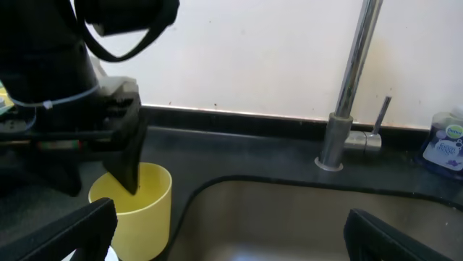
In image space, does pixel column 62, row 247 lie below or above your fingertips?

below

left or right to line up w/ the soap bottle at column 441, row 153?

right

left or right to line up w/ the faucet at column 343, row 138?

right

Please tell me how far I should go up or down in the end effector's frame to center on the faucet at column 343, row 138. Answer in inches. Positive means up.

-4.2

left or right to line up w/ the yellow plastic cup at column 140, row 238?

left

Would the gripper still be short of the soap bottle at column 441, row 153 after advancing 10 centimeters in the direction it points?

yep

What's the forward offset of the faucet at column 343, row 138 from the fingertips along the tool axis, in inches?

10.0

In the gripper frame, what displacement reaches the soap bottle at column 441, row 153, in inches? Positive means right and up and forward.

(13.4, -5.3, 10.2)

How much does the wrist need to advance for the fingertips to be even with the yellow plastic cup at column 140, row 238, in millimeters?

71

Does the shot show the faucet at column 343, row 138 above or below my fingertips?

above

